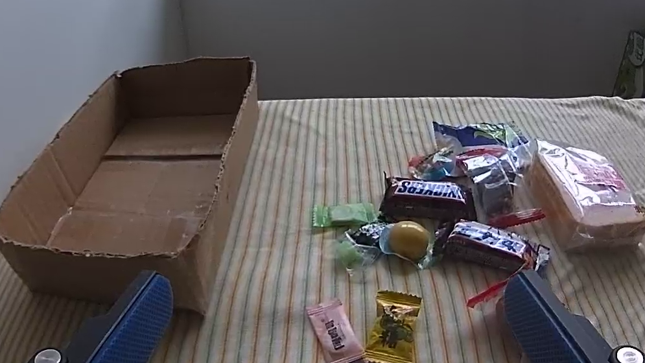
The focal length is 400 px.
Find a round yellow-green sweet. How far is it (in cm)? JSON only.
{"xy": [408, 237], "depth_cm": 26.2}
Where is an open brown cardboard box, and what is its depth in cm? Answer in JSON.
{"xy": [133, 181], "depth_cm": 32.5}
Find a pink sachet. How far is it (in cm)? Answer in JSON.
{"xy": [335, 338], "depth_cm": 21.3}
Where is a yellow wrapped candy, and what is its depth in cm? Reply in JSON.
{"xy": [393, 333], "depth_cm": 21.3}
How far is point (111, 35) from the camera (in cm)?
49.1
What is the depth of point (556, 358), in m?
0.071
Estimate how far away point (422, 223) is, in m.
0.296
